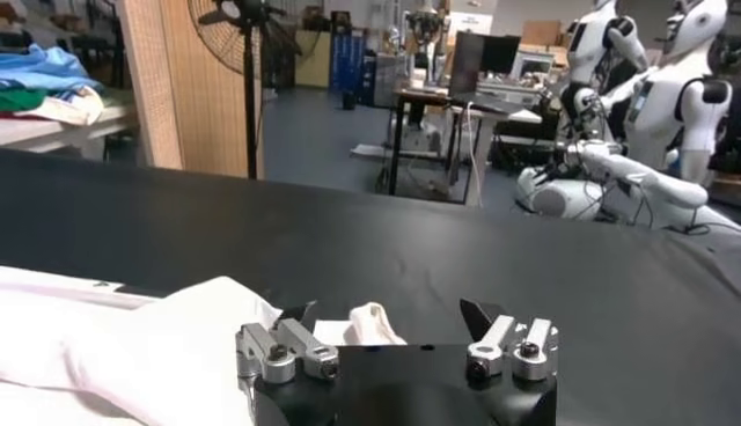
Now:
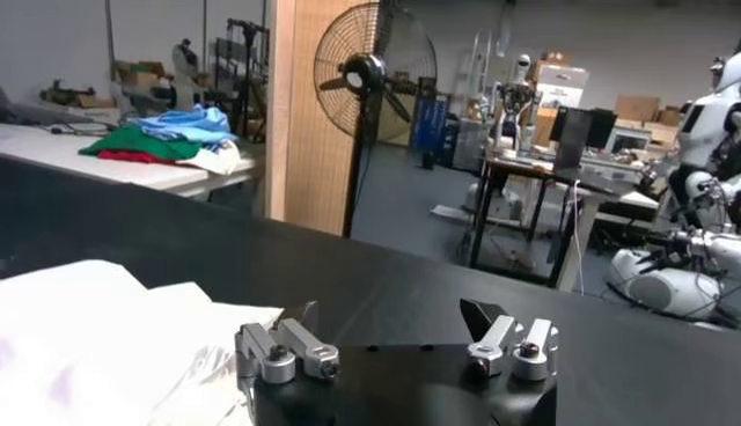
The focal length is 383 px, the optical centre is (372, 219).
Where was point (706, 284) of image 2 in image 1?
[593, 190]
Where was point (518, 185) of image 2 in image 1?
[435, 117]
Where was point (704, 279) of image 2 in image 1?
[591, 186]
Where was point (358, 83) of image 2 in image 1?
[236, 14]
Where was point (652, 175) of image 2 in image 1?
[549, 95]
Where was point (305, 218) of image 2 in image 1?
[210, 167]
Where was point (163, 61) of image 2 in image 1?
[12, 2]
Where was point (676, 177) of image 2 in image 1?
[567, 95]
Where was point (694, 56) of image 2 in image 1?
out of view
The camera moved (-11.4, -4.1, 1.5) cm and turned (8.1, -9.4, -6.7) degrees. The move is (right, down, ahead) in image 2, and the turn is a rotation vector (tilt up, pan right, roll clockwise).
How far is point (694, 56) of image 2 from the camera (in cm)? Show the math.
Match in image 1: out of view, so can't triangulate
Estimated depth: about 594.9 cm
